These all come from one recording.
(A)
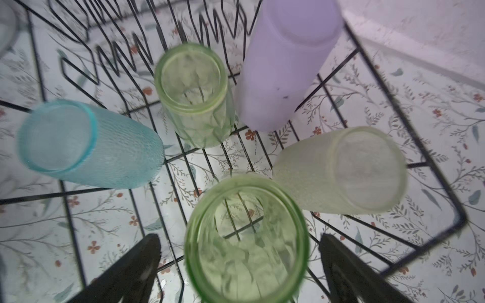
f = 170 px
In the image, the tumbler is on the left.
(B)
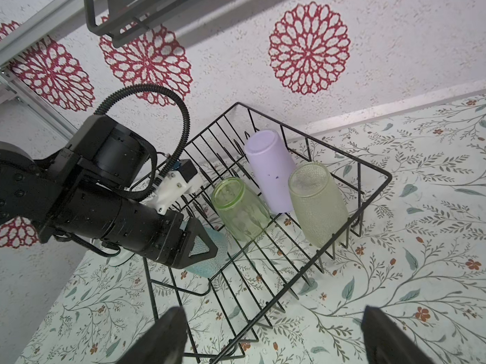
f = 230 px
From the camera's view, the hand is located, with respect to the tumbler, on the left.
